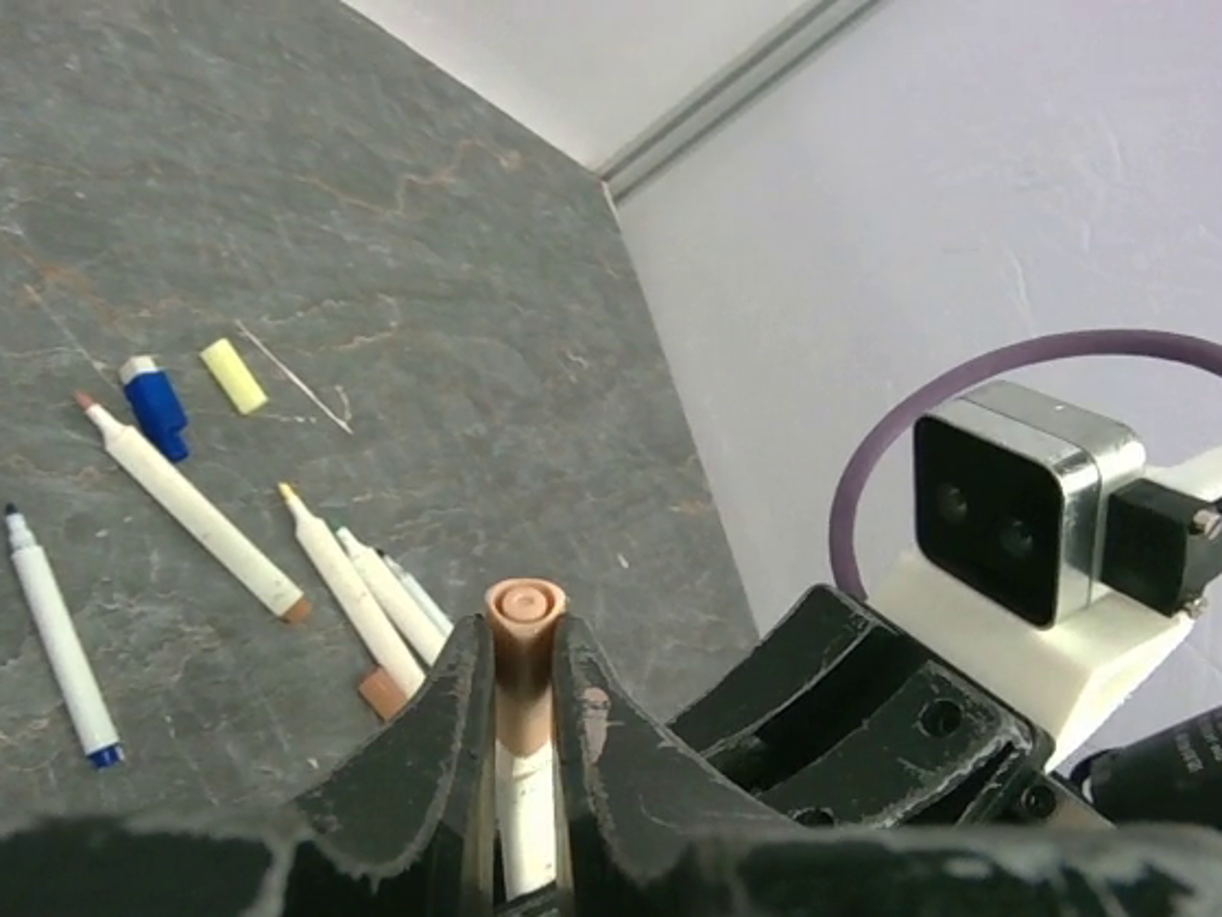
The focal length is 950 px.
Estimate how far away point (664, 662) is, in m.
0.554
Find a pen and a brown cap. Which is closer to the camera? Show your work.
Pen: at (60, 638), depth ≈ 28.5 cm
Brown cap: at (522, 599), depth ≈ 14.4 cm
Depths: 14.4 < 28.5
Closer: brown cap
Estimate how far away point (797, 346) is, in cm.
71.5
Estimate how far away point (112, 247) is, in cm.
37.2
